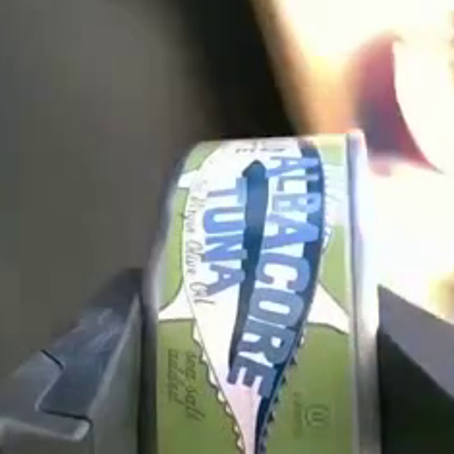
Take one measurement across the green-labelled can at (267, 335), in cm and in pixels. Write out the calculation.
Real size ≈ 2.8 cm
Edge pixels: (153, 338), (375, 333)
Size in the image = √((375 - 153)² + (338 - 333)²) = 222 px
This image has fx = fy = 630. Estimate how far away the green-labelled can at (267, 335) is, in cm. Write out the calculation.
Distance = focal length · real size / size in the image = 630 · 2.8 / 222 = 7.9 cm
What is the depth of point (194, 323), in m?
0.086
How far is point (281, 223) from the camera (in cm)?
8.9
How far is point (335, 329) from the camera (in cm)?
7.6
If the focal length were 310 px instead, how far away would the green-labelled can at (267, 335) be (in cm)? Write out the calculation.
Distance = focal length · real size / size in the image = 310 · 2.8 / 222 = 3.9 cm
